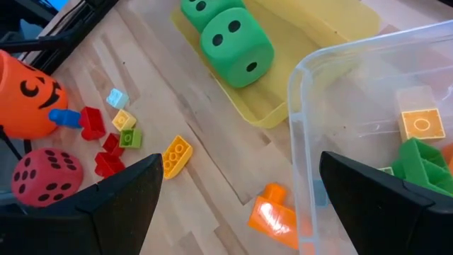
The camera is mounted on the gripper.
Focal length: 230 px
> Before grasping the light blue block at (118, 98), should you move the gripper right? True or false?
false
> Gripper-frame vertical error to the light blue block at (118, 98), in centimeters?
down: 4.9 cm
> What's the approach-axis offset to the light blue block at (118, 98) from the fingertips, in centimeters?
about 33.9 cm
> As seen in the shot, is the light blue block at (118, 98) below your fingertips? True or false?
false
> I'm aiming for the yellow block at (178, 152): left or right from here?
left
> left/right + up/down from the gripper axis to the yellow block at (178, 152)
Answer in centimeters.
left: 8.2 cm, down: 10.7 cm
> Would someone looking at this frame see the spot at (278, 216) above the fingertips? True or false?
false
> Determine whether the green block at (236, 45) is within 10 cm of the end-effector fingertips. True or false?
false
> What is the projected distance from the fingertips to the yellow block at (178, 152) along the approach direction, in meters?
about 0.224 m
